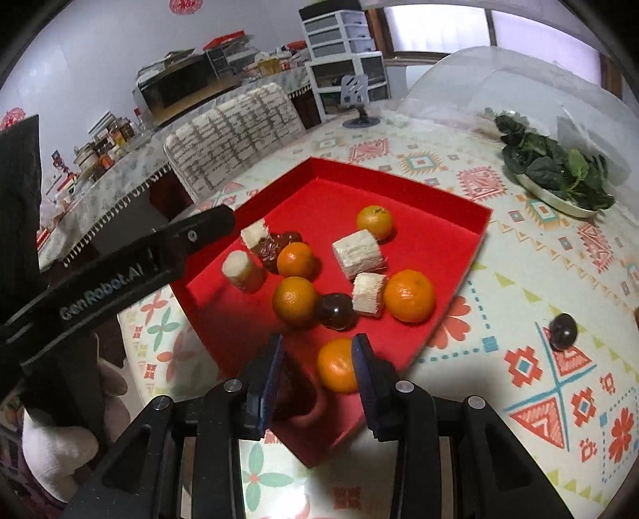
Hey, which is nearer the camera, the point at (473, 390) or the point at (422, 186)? Pretty sure it's the point at (473, 390).
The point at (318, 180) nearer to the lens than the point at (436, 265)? No.
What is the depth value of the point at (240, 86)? Roughly 1.006 metres.
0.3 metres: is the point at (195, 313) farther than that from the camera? No.
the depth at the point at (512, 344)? Roughly 0.132 metres from the viewpoint.
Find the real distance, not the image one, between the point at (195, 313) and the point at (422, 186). ~0.253 metres
